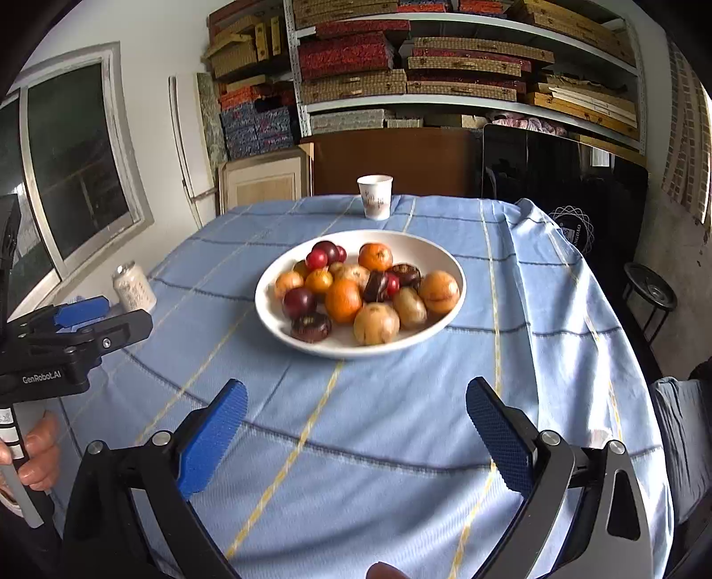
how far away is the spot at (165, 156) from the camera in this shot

Approx. 42.3 inches

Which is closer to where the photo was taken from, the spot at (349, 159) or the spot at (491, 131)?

The spot at (491, 131)

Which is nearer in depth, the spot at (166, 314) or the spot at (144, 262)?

The spot at (166, 314)

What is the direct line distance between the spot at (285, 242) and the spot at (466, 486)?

Approx. 19.2 inches

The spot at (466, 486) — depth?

Approx. 6.2 inches

